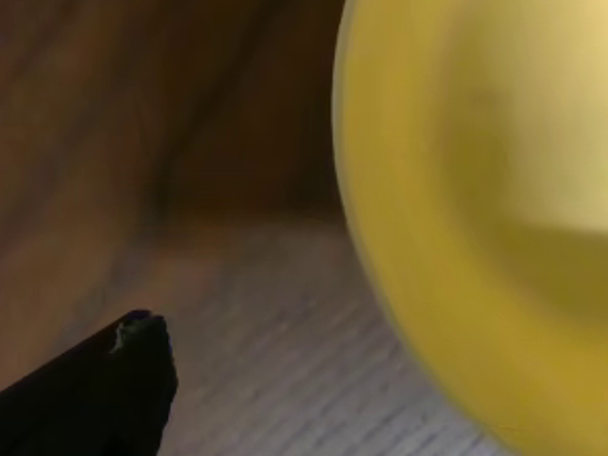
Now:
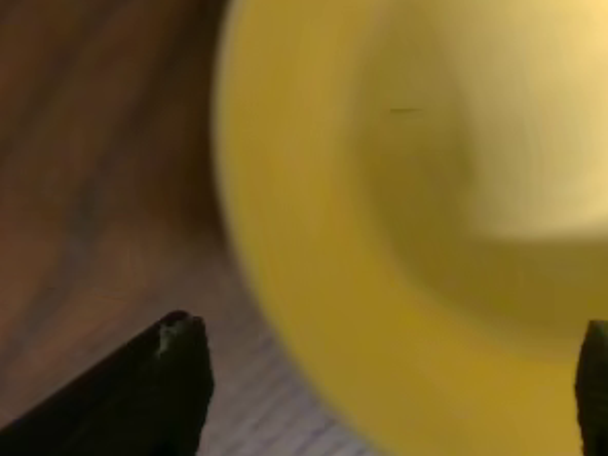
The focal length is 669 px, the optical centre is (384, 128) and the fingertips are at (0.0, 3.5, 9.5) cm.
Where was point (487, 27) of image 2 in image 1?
[572, 18]
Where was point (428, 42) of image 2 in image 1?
[513, 31]
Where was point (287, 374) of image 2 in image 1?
[361, 359]
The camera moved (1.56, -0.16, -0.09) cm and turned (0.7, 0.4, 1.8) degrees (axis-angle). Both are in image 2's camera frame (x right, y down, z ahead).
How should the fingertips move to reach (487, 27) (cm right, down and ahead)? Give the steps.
In image 1: (572, 18)
Lens distortion: small
With the camera's turn undone = (572, 18) rotated by (-0.7, -0.4, -1.8) degrees = (563, 21)
Shift in x = 563 - 487 = 76 px
Pixels from centre = 563 - 384 = 179 px
Depth = (focal length · move right - pixels from centre · move ahead) / shift = (669 · 1.56 - 179 · (-0.09)) / 76 = (1043.64 - (-16.11)) / 76 = 1059.75 / 76 = 13.9 cm
Right of the camera = (x - centre x) · depth / focal length = (487 - 384) · 13.9 / 669 = 2.1 cm
Down from the camera = (y - centre y) · depth / focal length = (27 - 128) · 13.9 / 669 = -2.1 cm
Offset = (right, down, depth) - fingertips = (2.1, -2.1, 13.9) - (0.0, 3.5, 9.5) = (2.1, -5.6, 4.4) cm
Is that point where the fingertips would close? no
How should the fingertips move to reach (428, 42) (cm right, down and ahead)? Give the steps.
In image 1: (513, 31)
Lens distortion: small
With the camera's turn undone = (513, 31) rotated by (-0.7, -0.4, -1.8) degrees = (505, 36)
Shift in x = 505 - 428 = 77 px
Pixels from centre = 505 - 384 = 121 px
Depth = (focal length · move right - pixels from centre · move ahead) / shift = (669 · 1.56 - 121 · (-0.09)) / 77 = (1043.64 - (-10.89)) / 77 = 1054.53 / 77 = 13.7 cm
Right of the camera = (x - centre x) · depth / focal length = (428 - 384) · 13.7 / 669 = 0.9 cm
Down from the camera = (y - centre y) · depth / focal length = (42 - 128) · 13.7 / 669 = -1.8 cm
Offset = (right, down, depth) - fingertips = (0.9, -1.8, 13.7) - (0.0, 3.5, 9.5) = (0.9, -5.3, 4.2) cm
Is that point where the fingertips would close? no
